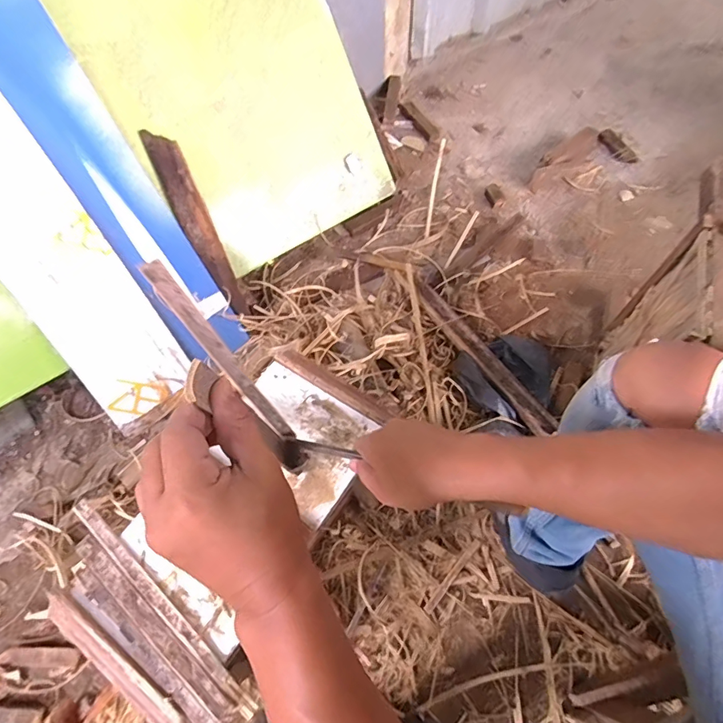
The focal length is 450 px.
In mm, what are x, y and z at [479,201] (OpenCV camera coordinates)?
(295, -400, 1124)

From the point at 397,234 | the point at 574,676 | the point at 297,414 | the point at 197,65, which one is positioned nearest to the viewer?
the point at 297,414

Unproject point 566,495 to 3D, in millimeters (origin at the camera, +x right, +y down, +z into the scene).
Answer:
(145, 95, 318)

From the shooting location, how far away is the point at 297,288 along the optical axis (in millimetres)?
945

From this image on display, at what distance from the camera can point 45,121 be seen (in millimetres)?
733

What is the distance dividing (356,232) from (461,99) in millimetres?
594

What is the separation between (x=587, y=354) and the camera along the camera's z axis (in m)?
0.897

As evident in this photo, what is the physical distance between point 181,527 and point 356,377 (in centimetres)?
61.3

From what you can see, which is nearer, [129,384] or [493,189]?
[129,384]

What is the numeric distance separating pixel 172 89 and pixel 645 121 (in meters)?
1.215

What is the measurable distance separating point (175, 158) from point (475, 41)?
113.6 cm

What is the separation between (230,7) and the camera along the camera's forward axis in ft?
2.687

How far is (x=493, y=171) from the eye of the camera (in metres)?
1.181

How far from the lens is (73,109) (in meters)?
0.746

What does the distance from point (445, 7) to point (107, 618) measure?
1.595 m

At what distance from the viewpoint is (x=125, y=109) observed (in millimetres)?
782

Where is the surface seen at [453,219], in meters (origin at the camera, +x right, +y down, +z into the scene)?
(0.227, -0.351, 1.107)

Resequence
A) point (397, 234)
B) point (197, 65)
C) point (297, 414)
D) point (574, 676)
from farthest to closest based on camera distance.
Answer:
point (397, 234), point (197, 65), point (574, 676), point (297, 414)

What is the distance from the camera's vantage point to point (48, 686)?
675mm

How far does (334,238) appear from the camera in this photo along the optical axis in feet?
3.562

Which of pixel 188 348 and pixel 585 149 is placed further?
pixel 585 149

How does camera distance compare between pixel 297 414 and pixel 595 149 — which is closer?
pixel 297 414

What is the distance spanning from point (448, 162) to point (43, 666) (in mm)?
1333
